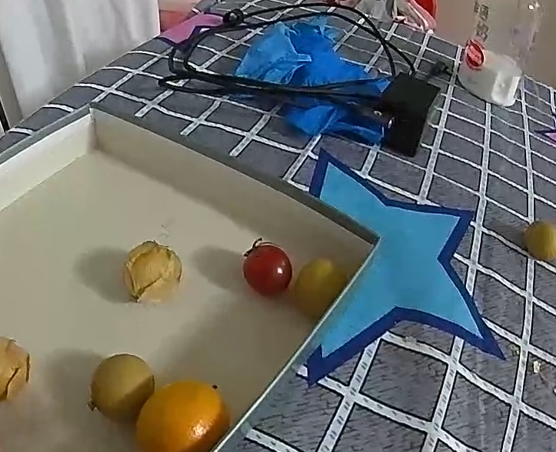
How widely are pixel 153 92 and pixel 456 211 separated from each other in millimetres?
245

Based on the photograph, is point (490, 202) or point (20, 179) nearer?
point (20, 179)

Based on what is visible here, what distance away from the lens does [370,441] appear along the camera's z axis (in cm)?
18.7

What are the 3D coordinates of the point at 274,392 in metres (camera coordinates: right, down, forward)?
(0.000, 0.063, 0.175)

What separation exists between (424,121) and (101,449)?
0.290m

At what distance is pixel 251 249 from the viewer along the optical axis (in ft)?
0.755

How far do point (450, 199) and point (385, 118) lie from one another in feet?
0.232

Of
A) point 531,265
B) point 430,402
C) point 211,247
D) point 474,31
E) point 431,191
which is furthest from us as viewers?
point 474,31

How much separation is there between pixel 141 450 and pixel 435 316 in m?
0.162

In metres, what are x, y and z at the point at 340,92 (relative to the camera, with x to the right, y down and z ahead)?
(0.050, -0.100, 0.348)

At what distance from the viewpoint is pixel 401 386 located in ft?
0.682

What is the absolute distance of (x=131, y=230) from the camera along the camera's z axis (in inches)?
9.98

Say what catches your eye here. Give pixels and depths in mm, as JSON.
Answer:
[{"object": "blue star", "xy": [399, 281], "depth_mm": 254}]

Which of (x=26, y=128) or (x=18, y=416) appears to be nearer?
(x=18, y=416)

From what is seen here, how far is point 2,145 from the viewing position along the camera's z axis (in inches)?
11.98

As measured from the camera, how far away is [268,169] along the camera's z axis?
1.025 feet

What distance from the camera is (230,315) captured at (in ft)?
0.724

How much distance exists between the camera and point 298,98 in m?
0.347
